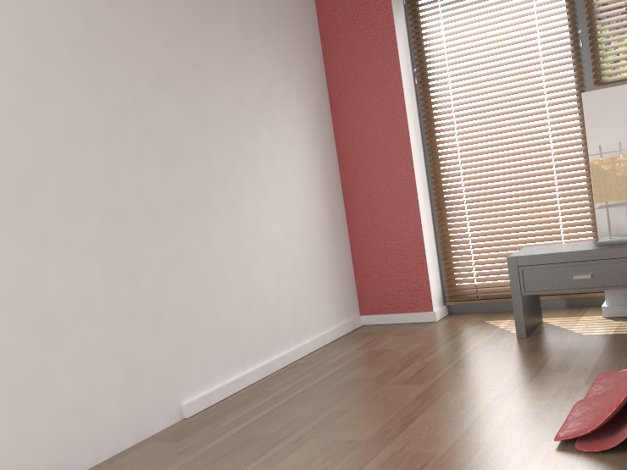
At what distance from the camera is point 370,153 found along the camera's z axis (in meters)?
4.75

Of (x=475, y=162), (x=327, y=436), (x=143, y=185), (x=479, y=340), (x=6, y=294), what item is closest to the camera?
(x=6, y=294)

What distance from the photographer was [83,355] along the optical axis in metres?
2.77

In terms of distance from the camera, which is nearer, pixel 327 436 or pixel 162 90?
pixel 327 436

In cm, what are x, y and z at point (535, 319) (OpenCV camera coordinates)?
(118, 45, 407)

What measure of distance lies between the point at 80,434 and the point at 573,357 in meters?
2.12

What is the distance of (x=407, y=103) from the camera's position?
463 centimetres

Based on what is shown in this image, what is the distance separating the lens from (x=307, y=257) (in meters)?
4.38

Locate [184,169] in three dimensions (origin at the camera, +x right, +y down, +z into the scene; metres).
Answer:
(-0.59, -0.30, 3.44)

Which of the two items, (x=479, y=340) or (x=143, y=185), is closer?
(x=143, y=185)

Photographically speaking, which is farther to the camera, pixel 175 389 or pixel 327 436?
pixel 175 389

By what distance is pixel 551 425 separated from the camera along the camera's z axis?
100 inches

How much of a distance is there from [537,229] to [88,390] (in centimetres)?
283

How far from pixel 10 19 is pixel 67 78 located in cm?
30

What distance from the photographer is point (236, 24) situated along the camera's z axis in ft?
13.0

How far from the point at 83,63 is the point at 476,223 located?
8.67ft

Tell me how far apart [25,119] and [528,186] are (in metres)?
2.95

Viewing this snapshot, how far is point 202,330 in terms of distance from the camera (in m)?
3.43

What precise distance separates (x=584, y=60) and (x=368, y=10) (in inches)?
50.3

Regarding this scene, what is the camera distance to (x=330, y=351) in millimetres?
4214

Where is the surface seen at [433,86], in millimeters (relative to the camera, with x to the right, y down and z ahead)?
(732, -907, 4689)

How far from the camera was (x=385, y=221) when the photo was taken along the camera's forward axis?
4.75m

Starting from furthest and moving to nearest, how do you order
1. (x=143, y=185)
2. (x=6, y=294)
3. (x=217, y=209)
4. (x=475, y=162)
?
(x=475, y=162), (x=217, y=209), (x=143, y=185), (x=6, y=294)
